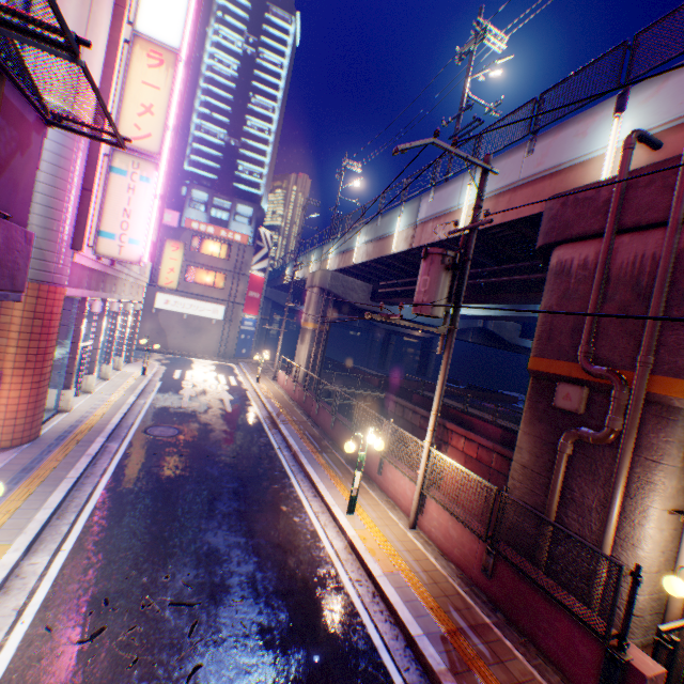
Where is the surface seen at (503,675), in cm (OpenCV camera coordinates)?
(252, 519, 532)

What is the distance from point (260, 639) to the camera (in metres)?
5.35

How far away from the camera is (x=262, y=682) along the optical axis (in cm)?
473

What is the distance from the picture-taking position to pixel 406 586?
6.88 metres

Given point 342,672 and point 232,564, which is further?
point 232,564

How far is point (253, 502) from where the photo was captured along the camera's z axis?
9242 mm

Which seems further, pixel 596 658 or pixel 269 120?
pixel 269 120

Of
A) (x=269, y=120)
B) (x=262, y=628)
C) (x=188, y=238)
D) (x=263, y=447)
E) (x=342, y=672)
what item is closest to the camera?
(x=342, y=672)

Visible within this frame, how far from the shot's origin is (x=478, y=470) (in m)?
20.8

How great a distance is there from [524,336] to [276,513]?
3119 centimetres

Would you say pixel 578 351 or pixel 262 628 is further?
pixel 578 351

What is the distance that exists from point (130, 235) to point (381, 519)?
11534 mm

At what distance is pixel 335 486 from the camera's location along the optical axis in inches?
421

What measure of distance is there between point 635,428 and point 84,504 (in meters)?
11.5

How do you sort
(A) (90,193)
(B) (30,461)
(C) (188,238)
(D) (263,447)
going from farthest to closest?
(C) (188,238) → (D) (263,447) → (A) (90,193) → (B) (30,461)

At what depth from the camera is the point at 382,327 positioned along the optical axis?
57312 mm

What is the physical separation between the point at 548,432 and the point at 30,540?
10.6 metres

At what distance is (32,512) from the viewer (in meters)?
6.88

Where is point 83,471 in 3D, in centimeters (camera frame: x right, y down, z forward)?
(-669, 337, 887)

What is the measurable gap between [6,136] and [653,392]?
11.3 metres

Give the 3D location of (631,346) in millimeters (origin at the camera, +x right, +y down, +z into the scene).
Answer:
(5630, 94, 6660)

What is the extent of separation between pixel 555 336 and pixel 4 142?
10.8 metres

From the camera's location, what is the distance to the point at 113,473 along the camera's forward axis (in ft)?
30.5
